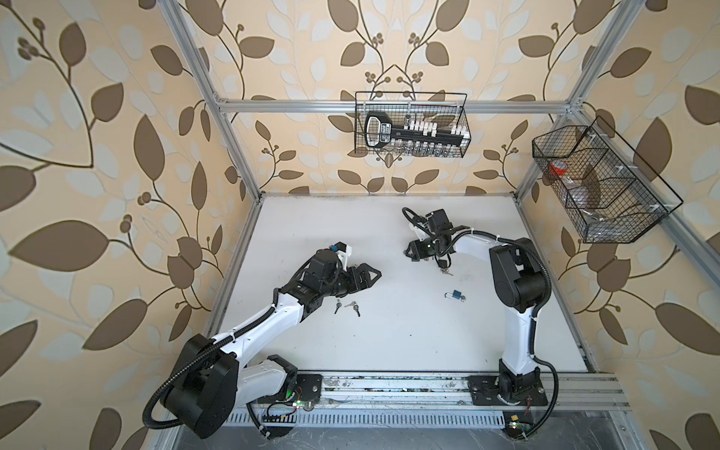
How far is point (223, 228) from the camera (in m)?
1.02
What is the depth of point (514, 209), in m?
1.19
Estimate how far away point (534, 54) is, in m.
0.83
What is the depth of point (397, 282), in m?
0.99
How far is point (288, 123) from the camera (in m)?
1.00
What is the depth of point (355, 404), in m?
0.73
